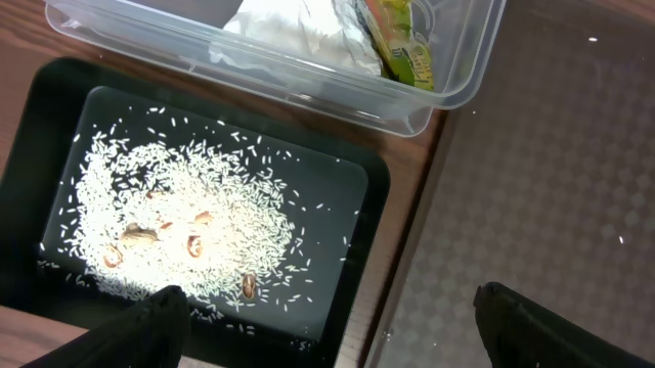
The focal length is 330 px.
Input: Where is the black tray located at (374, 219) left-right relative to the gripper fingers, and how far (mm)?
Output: 37 to the right
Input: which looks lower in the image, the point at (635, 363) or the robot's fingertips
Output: the point at (635, 363)
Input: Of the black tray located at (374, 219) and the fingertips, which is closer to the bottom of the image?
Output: the fingertips
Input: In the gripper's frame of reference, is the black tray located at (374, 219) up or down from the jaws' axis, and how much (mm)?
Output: 74 down
